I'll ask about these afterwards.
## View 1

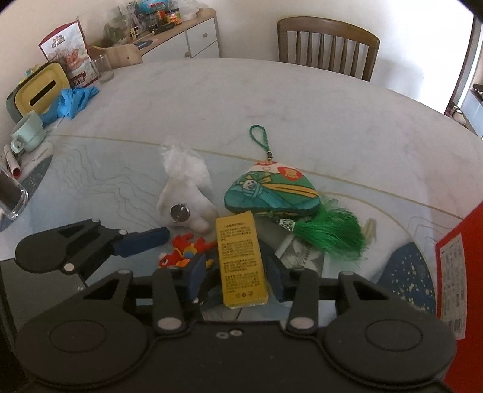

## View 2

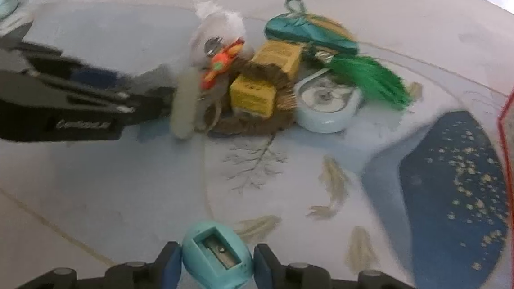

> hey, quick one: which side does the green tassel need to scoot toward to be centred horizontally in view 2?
left
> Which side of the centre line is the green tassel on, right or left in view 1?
right
